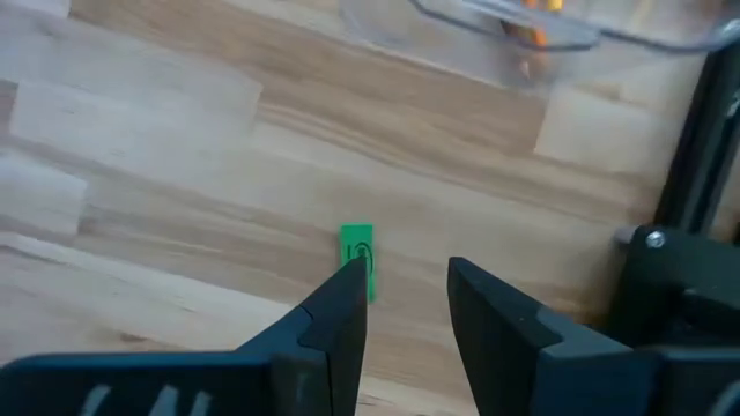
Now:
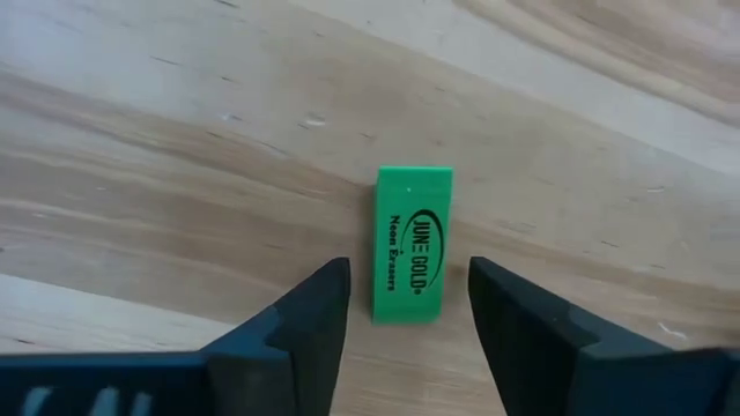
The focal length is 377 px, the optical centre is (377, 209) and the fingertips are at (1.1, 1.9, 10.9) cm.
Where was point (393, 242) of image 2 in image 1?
[348, 256]
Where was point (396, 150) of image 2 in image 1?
[348, 218]
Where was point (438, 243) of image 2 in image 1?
[370, 257]
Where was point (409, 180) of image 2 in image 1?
[354, 229]
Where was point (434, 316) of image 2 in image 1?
[374, 298]
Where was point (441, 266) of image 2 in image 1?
[371, 268]
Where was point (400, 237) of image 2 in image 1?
[352, 255]
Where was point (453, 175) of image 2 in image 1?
[373, 227]
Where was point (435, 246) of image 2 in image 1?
[368, 259]
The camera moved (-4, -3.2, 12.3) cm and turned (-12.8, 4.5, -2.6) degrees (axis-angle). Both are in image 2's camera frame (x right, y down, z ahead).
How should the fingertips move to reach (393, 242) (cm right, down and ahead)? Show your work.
In image 1: (348, 256)
Lens distortion: small
Without the rotation = (348, 256) rotated by (12.8, -4.5, 2.6) degrees = (318, 169)
Shift in x = 318 - 393 = -75 px
Pixels from centre = 318 - 377 = -59 px
Depth = (focal length * move right - pixels from centre * move ahead) / shift = (377 * (-4) - (-59) * 12.3) / (-75) = (-1508 - (-725.7)) / (-75) = -782.3 / (-75) = 10.4 cm
Right of the camera = (x - centre x) * depth / focal length = (393 - 377) * 10.4 / 377 = 0.4 cm
Down from the camera = (y - centre y) * depth / focal length = (242 - 209) * 10.4 / 377 = 0.9 cm
Offset = (right, down, depth) - fingertips = (0.4, 0.9, 10.4) - (1.1, 1.9, 10.9) = (-0.7, -1.0, -0.5) cm
Between the fingers? maybe
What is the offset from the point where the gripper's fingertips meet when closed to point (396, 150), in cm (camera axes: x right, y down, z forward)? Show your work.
In image 1: (348, 218)
Lens distortion: small
Without the rotation = (348, 218) rotated by (12.8, -4.5, 2.6) degrees = (319, 130)
Shift in x = 319 - 396 = -77 px
Pixels from centre = 319 - 377 = -58 px
Depth = (focal length * move right - pixels from centre * move ahead) / shift = (377 * (-4) - (-58) * 12.3) / (-77) = (-1508 - (-713.4)) / (-77) = -794.6 / (-77) = 10.3 cm
Right of the camera = (x - centre x) * depth / focal length = (396 - 377) * 10.3 / 377 = 0.5 cm
Down from the camera = (y - centre y) * depth / focal length = (150 - 209) * 10.3 / 377 = -1.6 cm
Offset = (right, down, depth) - fingertips = (0.5, -1.6, 10.3) - (1.1, 1.9, 10.9) = (-0.6, -3.5, -0.6) cm
Between the fingers? no
